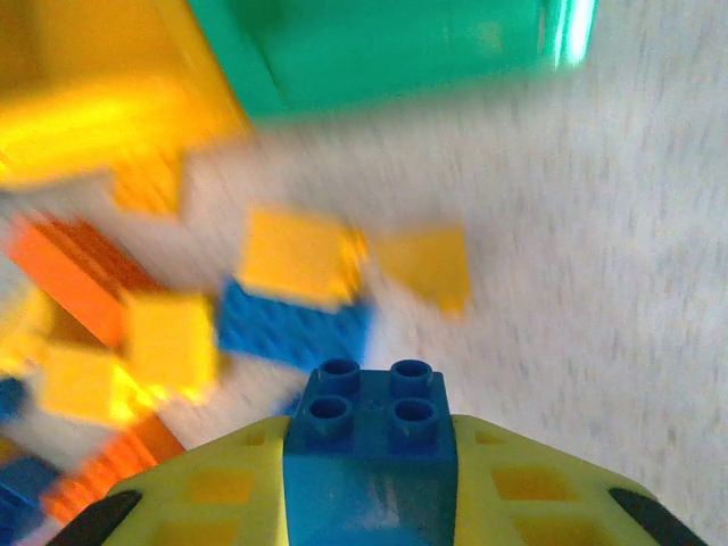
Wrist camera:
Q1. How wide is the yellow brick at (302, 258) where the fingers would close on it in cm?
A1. Around 4.7 centimeters across.

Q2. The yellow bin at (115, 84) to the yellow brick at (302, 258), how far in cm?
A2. Just about 9.2 centimeters.

